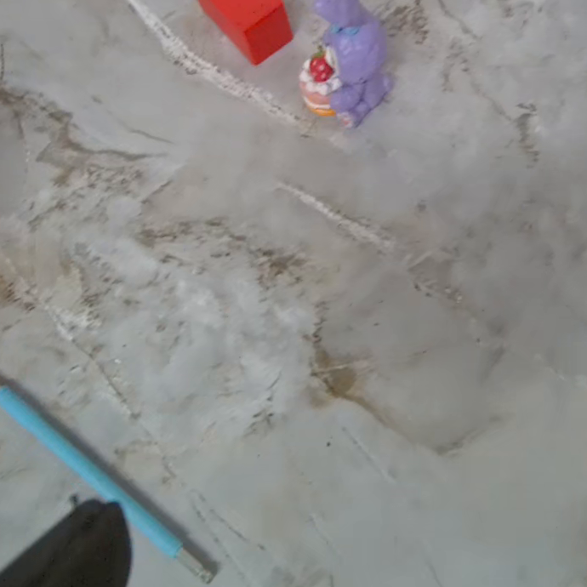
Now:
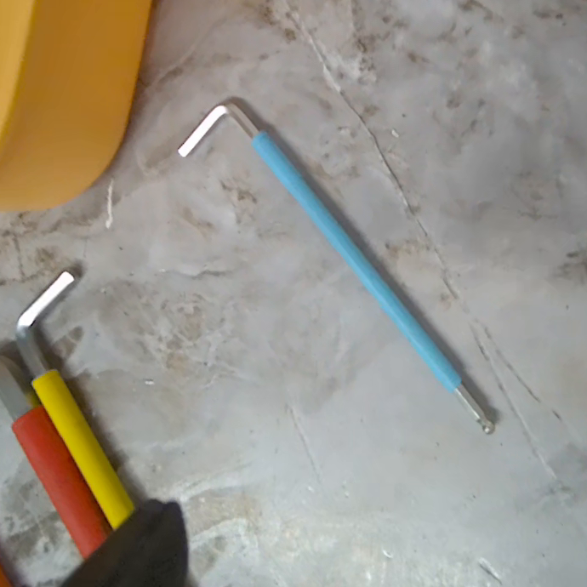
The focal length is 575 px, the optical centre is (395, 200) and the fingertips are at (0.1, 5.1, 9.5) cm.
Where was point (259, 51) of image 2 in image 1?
[3, 324]
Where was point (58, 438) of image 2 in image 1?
out of view
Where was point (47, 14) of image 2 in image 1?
out of view
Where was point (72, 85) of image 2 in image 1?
out of view
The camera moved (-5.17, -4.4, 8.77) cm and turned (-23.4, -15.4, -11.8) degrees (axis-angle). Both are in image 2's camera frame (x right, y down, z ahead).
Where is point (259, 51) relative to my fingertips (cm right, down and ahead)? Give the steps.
In image 1: (3, 324)
Lens distortion: small
Without the rotation = (3, 324) rotated by (23.4, 15.4, 11.8) degrees = (201, 26)
Parallax in x = 201 - 259 = -58 px
Pixels from centre = 201 - 395 = -194 px
Depth = (focal length × move right - pixels from centre × move ahead) / parallax = (575 × (-5.17) - (-194) × 8.77) / (-58) = (-2972.75 - (-1701.38)) / (-58) = -1271.37 / (-58) = 21.9 cm
Right of the camera ≈ -5.2 cm
Down from the camera ≈ -5.3 cm
From the fingertips = (right, down, depth) - fingertips = (-5.2, -5.3, 21.9) - (0.1, 5.1, 9.5) = (-5.3, -10.4, 12.4) cm
Would the fingertips close on that exact spot? no
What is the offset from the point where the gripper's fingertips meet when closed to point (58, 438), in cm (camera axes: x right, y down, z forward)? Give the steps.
In image 1: out of view, so can't triangulate
Depth ≈ 21.9 cm
Right of the camera ≈ -12.9 cm
Down from the camera ≈ 8.5 cm
From the fingertips = (right, down, depth) - fingertips = (-12.9, 8.5, 21.9) - (0.1, 5.1, 9.5) = (-13.0, 3.4, 12.4) cm
Would the fingertips close on that exact spot? no
